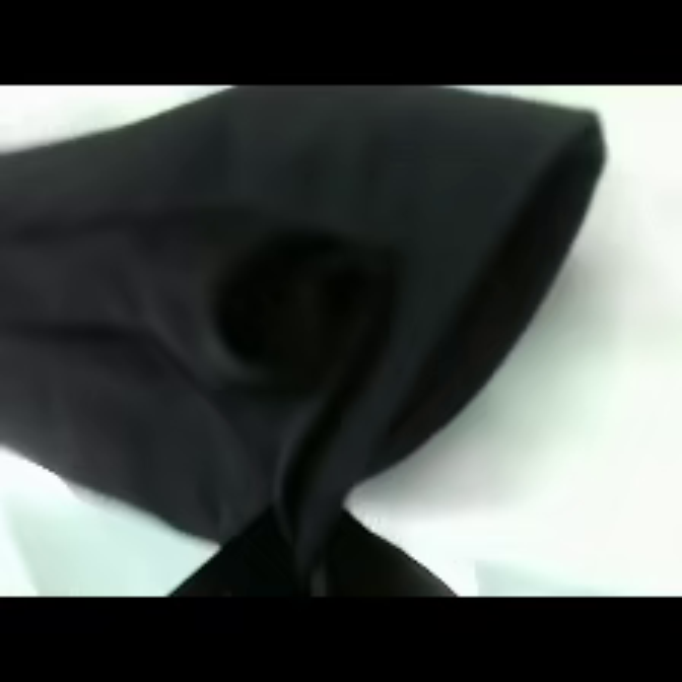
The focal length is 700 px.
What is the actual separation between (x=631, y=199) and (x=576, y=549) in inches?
3.85

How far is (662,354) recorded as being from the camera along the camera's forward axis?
0.540ft

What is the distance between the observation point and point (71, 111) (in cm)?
26.2

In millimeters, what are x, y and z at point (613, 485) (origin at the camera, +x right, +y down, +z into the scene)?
(83, 28, 184)

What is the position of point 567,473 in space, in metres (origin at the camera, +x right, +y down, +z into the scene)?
(0.074, 0.026, 0.191)

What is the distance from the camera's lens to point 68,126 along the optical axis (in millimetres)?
264

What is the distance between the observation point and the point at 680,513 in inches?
6.93

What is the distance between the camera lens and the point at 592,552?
0.195 metres

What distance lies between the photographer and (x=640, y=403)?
172mm

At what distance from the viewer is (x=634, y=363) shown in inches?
6.67

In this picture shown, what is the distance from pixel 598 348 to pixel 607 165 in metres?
0.044

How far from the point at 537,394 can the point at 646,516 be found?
0.135 ft

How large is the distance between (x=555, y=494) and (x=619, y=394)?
3.7cm

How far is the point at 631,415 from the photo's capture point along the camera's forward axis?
17.5 cm

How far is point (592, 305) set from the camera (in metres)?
0.171

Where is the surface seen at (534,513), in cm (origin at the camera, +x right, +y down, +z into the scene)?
(6.9, 3.9, 20.3)

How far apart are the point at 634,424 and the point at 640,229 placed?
0.049m
